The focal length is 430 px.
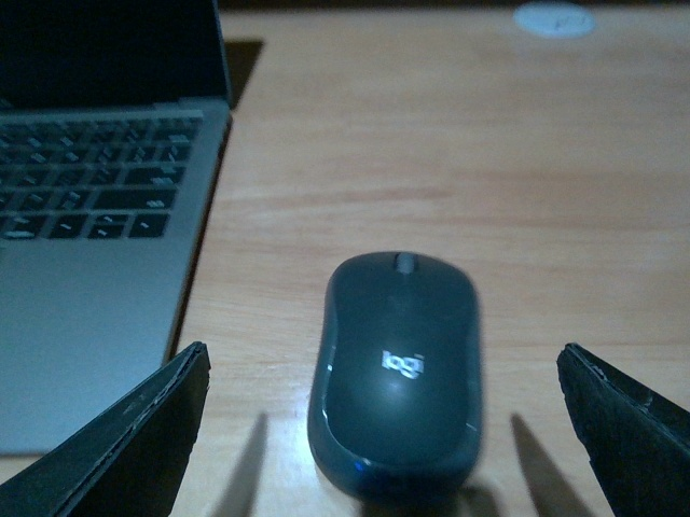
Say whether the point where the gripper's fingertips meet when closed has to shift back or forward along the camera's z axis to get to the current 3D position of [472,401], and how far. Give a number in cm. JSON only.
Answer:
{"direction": "forward", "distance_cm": 2.7}

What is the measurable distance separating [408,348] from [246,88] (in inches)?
9.89

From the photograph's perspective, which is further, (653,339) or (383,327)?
(653,339)

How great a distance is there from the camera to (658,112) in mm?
292

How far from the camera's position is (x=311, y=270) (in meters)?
0.203

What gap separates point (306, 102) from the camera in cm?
29.8

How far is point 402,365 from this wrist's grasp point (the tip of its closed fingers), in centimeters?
3.2

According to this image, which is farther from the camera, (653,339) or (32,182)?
(32,182)

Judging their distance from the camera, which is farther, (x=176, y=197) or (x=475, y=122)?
(x=475, y=122)

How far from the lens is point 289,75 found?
32.2 centimetres

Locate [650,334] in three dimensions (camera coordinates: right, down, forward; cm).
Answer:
(13.1, 3.1, 18.3)

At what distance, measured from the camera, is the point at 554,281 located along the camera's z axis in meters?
0.201

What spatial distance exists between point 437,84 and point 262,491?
0.943 feet

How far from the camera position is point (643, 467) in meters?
0.076

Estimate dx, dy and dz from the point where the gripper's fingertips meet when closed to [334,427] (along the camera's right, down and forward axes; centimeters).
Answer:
(-1.1, 2.4, 2.2)

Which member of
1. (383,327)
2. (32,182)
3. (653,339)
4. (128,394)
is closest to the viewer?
(128,394)

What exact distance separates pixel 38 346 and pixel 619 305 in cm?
24.7

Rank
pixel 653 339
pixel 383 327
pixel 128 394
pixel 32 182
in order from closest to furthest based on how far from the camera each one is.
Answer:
pixel 128 394
pixel 383 327
pixel 653 339
pixel 32 182

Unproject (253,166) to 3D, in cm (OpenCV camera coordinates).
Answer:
(-5.4, -5.7, 25.3)

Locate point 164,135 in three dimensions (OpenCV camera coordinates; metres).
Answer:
(-0.110, -0.078, 0.260)

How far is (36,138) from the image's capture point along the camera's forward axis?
10.21 inches

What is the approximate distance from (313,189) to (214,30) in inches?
4.48

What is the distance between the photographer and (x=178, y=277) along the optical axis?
189 millimetres

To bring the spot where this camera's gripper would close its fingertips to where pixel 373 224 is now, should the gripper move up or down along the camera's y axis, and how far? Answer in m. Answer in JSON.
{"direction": "up", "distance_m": 0.043}

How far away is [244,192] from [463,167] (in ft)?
0.420

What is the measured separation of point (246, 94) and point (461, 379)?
0.844 feet

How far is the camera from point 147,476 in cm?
7.6
